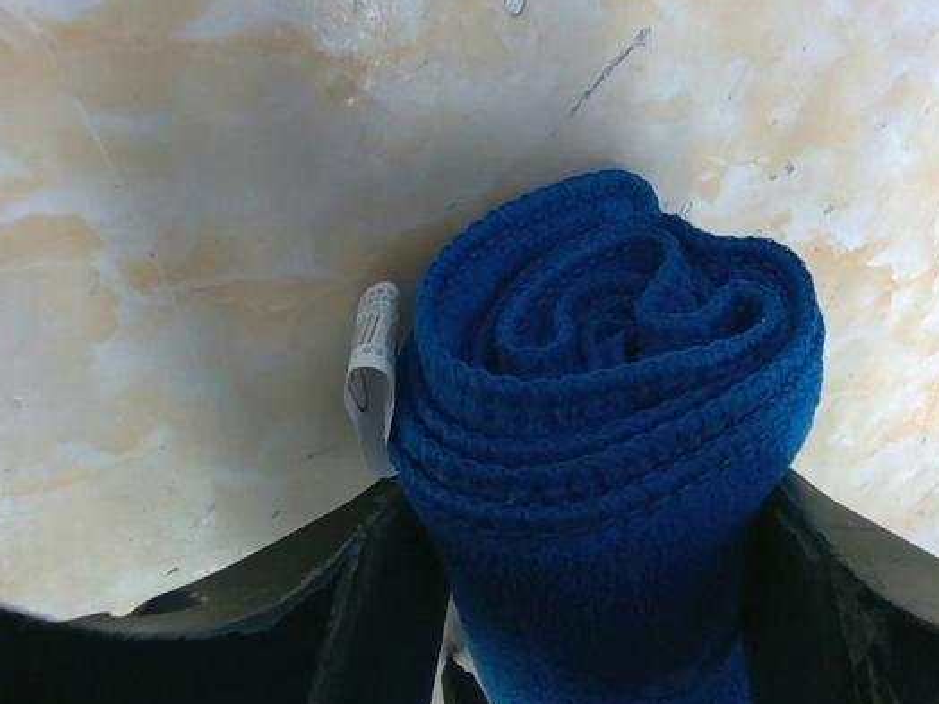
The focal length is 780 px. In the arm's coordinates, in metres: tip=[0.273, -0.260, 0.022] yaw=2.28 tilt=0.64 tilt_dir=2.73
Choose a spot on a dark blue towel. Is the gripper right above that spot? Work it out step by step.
Dark blue towel: at (604, 445)
Going straight down, the gripper lands at: (541, 409)
Error right in the image ≈ -0.017 m, after correcting for the viewing angle (in raw pixels, the point is right of the landing spot)
Error up in the image ≈ 0.033 m, after correcting for the viewing angle (in raw pixels, the point is below the landing spot)
Image right, in the arm's axes = (cos(yaw), sin(yaw)) = (cos(2.28), sin(2.28)) = (-0.651, 0.759)
Image up, in the arm's axes = (-sin(yaw), cos(yaw)) = (-0.759, -0.651)
Move = error right × image right + error up × image up = -0.017 × (-0.651, 0.759) + 0.033 × (-0.759, -0.651) = (-0.014, -0.034) m
New position = tip + move = (0.273, -0.260) + (-0.014, -0.034) = (0.259, -0.294) m
Length of the move = √((-0.014)² + (-0.034)²) = 0.037 m
Lined up (within 0.02 m)? 0.037 ≥ 0.02, so no
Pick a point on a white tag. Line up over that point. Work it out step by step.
White tag: at (373, 357)
Going straight down, the gripper lands at: (541, 409)
Error right in the image ≈ -0.037 m
Error up in the image ≈ 0.038 m
Image right, in the arm's axes = (cos(yaw), sin(yaw)) = (cos(2.28), sin(2.28)) = (-0.651, 0.759)
Image up, in the arm's axes = (-sin(yaw), cos(yaw)) = (-0.759, -0.651)
Move = error right × image right + error up × image up = -0.037 × (-0.651, 0.759) + 0.038 × (-0.759, -0.651) = (-0.005, -0.053) m
New position = tip + move = (0.273, -0.260) + (-0.005, -0.053) = (0.268, -0.313) m
Length of the move = √((-0.005)² + (-0.053)²) = 0.053 m
Lined up to begin with (within 0.02 m)? 0.053 ≥ 0.02, so no
